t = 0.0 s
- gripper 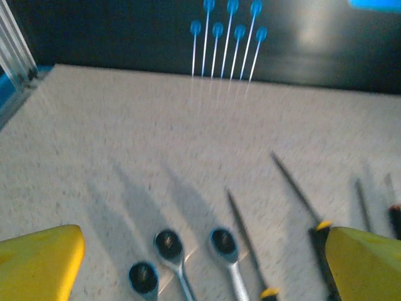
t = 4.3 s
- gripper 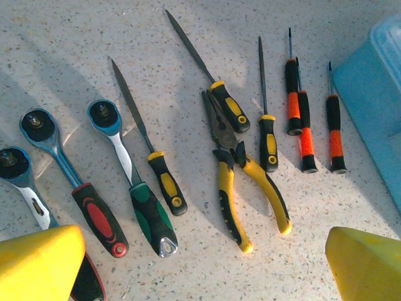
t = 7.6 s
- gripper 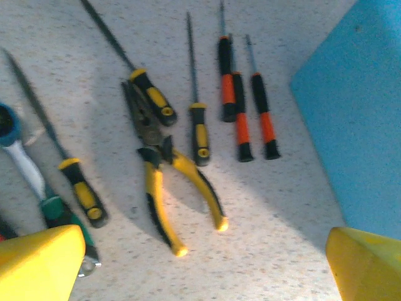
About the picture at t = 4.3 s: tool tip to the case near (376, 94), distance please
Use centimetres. 25.7 cm
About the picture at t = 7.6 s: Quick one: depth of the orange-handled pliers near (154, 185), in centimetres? 20.6 cm
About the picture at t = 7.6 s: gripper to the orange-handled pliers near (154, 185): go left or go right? Left
